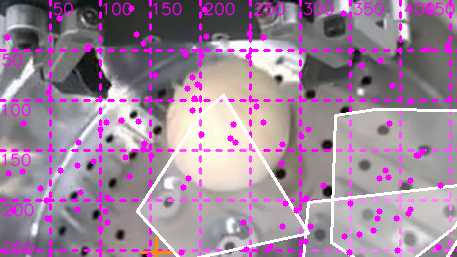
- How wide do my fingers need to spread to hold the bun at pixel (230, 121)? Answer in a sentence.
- The bun at pixel (230, 121) measures 0.066 m across.
